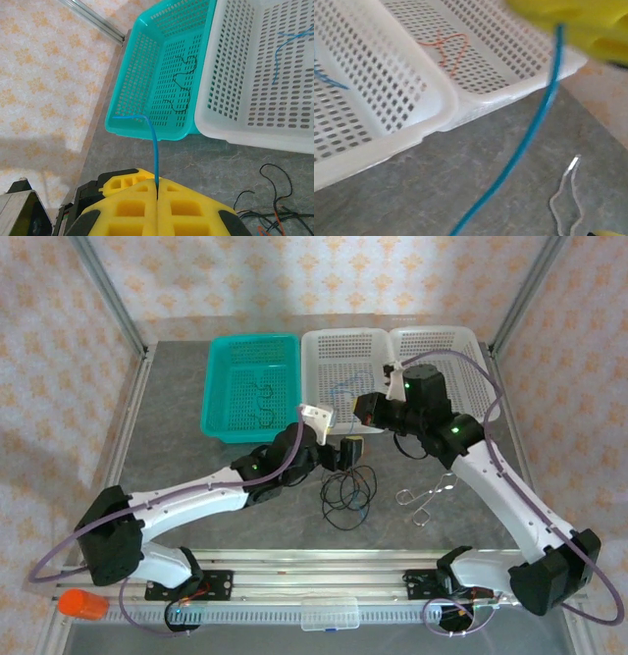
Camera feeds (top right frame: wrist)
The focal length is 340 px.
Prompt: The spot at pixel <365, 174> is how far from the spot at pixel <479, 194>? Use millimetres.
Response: around 131 millimeters

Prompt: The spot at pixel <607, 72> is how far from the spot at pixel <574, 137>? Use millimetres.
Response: around 167 millimeters

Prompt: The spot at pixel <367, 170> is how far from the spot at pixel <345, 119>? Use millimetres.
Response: around 64 millimeters

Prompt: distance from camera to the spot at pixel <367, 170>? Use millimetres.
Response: around 348 millimeters

